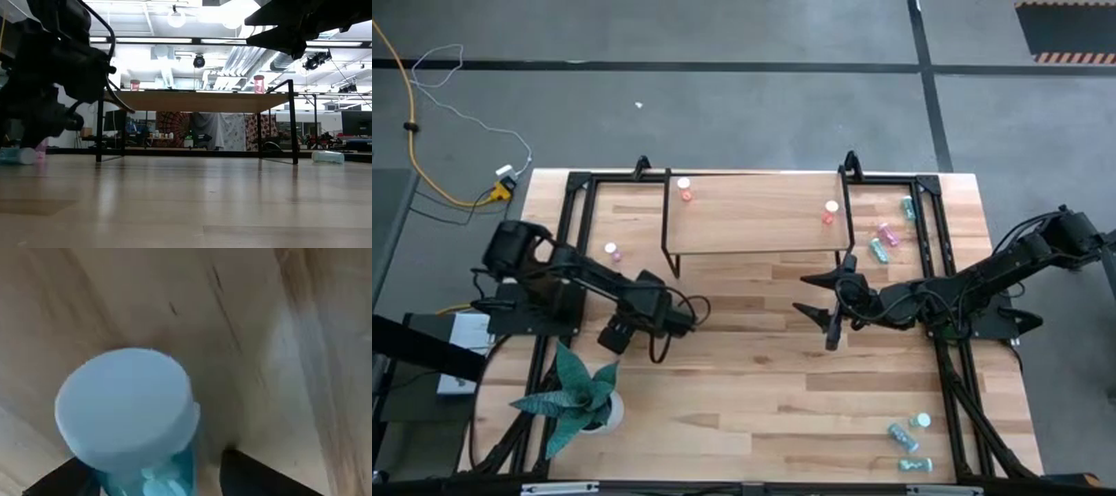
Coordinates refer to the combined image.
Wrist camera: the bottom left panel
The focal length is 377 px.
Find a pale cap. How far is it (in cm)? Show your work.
Position in the image: (131, 416)
Edges: (62, 434), (189, 385)
Apparent span = √((189 - 62)² + (434 - 385)²) = 136 px
Real span ≈ 2.9 cm
Distance from the camera = focal length · real span / apparent span = 377 · 2.9 / 136 = 8.0 cm
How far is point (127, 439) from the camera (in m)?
0.077
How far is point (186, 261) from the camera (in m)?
0.069
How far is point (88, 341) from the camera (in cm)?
8.4
